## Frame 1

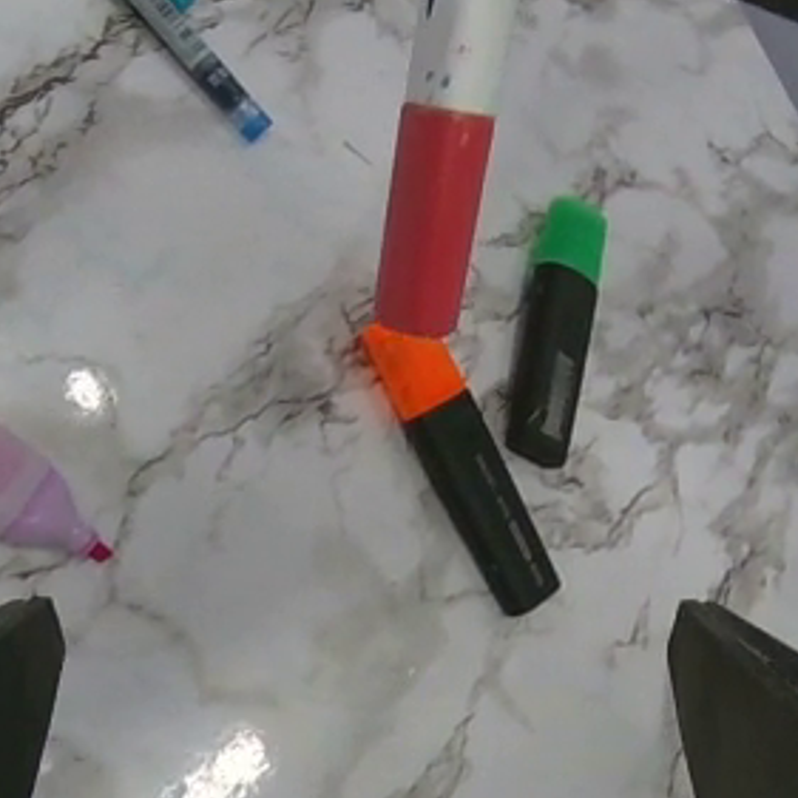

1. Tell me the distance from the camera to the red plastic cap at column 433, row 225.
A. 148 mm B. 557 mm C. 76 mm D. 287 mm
A.
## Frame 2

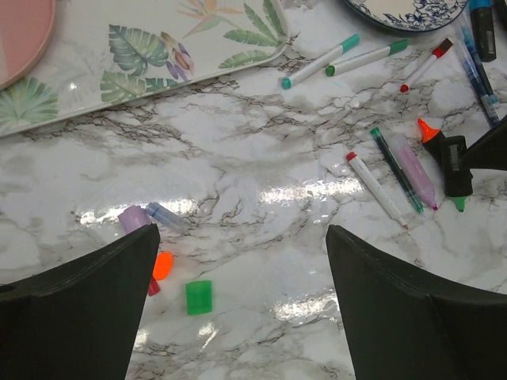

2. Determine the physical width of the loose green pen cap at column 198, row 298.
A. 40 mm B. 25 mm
B.
